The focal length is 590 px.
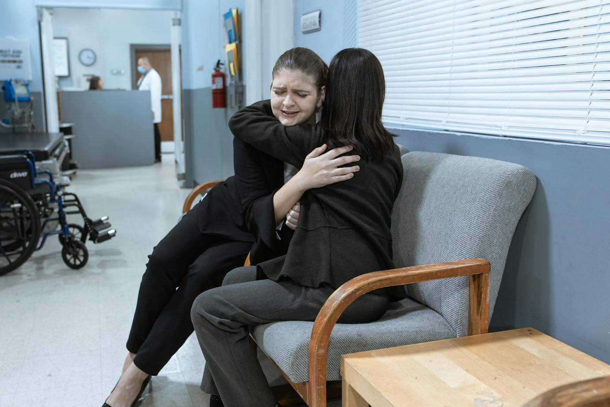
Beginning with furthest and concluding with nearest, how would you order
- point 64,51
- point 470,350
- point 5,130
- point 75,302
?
point 64,51
point 5,130
point 75,302
point 470,350

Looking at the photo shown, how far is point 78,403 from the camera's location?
1.94m

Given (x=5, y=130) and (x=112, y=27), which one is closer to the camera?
(x=5, y=130)

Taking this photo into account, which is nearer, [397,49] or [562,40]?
[562,40]

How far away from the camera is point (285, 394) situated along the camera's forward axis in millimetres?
1963

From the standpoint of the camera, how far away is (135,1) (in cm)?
609

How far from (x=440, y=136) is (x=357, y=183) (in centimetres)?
60

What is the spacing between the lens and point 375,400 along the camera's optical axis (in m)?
1.23

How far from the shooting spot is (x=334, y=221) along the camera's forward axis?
153 centimetres

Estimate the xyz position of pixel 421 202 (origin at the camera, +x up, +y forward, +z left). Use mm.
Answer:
(4, 1754, -341)

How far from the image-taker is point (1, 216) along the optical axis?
3.28 m

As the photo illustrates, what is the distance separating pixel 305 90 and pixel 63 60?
356 inches

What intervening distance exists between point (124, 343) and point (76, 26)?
841 centimetres

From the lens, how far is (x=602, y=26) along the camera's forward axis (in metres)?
1.42

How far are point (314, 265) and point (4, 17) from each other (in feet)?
18.0

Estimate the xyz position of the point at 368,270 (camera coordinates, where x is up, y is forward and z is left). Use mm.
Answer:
(-172, 1533, -162)

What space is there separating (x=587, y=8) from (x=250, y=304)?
110 centimetres

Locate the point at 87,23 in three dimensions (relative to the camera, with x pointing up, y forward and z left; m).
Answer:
(2.99, 9.50, 3.62)

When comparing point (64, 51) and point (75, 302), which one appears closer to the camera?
point (75, 302)

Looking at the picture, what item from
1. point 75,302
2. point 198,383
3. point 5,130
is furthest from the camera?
point 5,130

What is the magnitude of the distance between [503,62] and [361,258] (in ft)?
2.37

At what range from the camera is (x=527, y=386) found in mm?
1240

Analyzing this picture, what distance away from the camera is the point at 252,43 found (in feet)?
14.1
